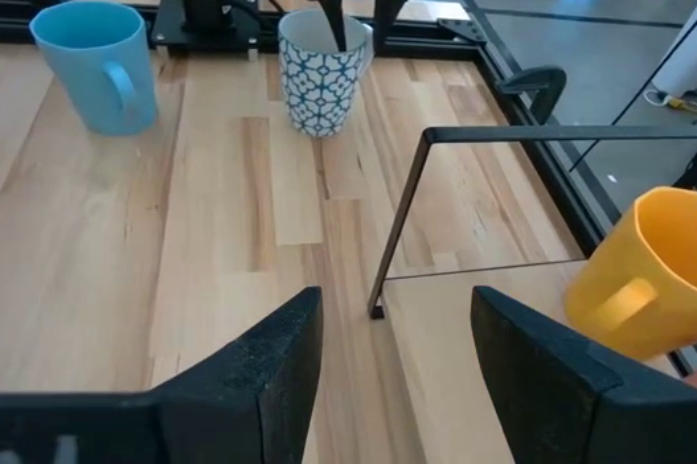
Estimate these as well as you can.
Which direction of camera yaw, left or right, would take the light blue mug seen at x=90, y=35 farther from the middle of the image?
Answer: Right
Which side of the patterned mug seen at x=322, y=72, right or left from the camera's view, is nearer to the handle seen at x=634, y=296 for a hand to reach in?
Answer: Right
If pixel size alone were used to judge real size, would that method overestimate or underestimate the orange mug seen at x=669, y=298 relative to the patterned mug seen at x=322, y=72?
Answer: Overestimate
If a cursor that belongs on the handle sat on the patterned mug seen at x=322, y=72 instead, which way would it be off, right or left?
Answer: Left
Ranking the objects by how close they appear to the image's bottom edge, closest first, does the handle rank above the light blue mug seen at x=90, y=35?
Answer: Yes
If x increases rightward in the image, is the image x of the light blue mug seen at x=90, y=35 minus the image x of the orange mug seen at x=669, y=298 negative or positive?
Answer: Negative
